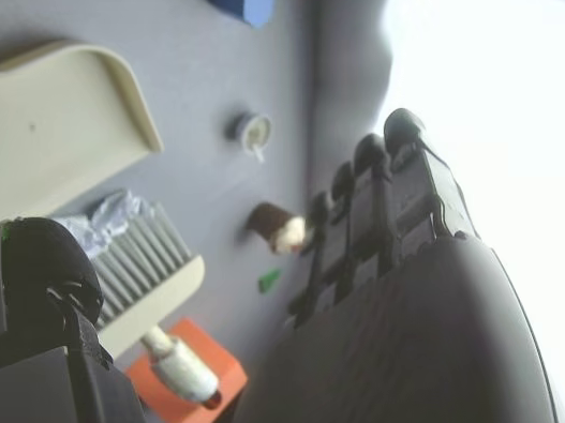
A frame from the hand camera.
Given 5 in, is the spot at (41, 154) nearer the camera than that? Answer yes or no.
no
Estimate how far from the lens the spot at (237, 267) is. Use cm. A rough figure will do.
53 cm
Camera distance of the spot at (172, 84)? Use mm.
303 mm
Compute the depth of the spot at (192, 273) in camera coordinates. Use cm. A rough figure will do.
37 cm
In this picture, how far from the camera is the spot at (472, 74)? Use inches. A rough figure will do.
12 in
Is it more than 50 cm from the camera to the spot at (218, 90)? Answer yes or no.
no
